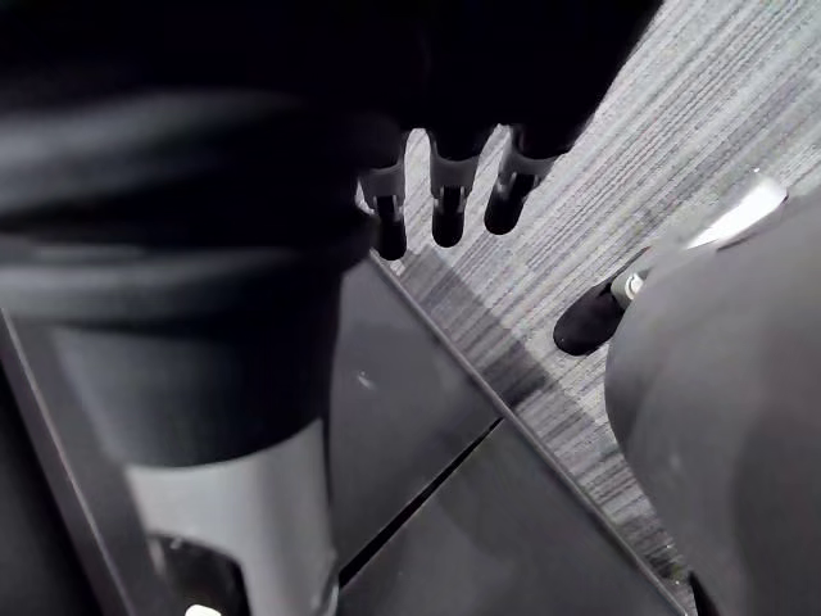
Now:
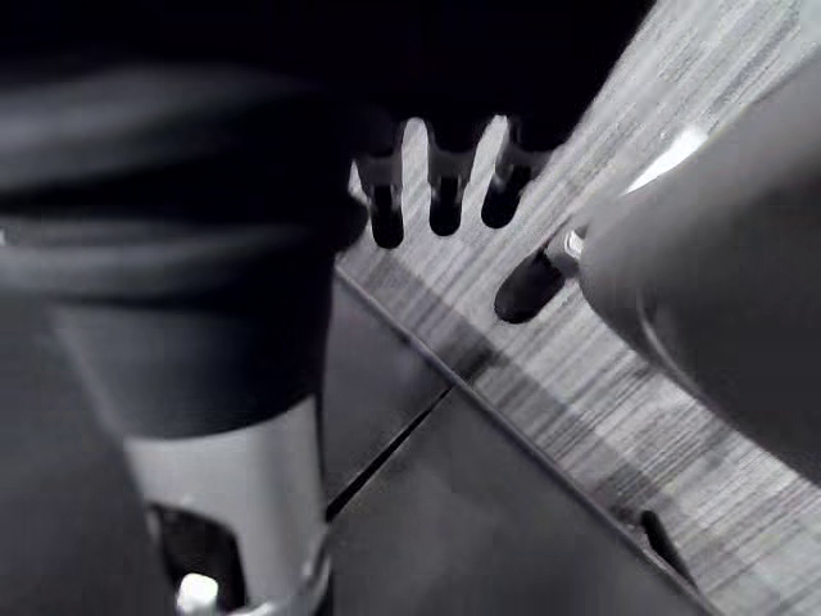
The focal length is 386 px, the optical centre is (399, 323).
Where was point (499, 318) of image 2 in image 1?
[557, 347]
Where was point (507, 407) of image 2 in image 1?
[555, 440]
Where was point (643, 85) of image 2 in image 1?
[740, 115]
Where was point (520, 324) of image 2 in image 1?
[578, 355]
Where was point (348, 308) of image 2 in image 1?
[403, 330]
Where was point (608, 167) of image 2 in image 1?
[691, 200]
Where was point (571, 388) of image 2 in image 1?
hidden
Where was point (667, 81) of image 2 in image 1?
[768, 113]
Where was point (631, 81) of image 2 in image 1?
[727, 111]
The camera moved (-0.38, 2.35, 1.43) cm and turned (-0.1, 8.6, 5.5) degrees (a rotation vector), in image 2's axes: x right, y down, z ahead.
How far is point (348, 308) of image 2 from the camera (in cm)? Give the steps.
Same point in image 1: (403, 330)
Lens distortion: small
With the camera's turn undone = (403, 330) rotated by (0.1, -8.6, -5.5) degrees = (345, 332)
Disparity in y = 332 - 308 = 24 px
Pixels from centre = 332 - 323 = 9 px
Depth = (focal length * move down - pixels from centre * move ahead) / disparity = (386 * 2.35 - 9 * 1.43) / 24 = (907.1 - 12.87) / 24 = 894.23 / 24 = 37.3 cm
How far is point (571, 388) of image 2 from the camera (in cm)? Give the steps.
Same point in image 1: hidden, so can't triangulate
Estimated depth ≈ 58.9 cm
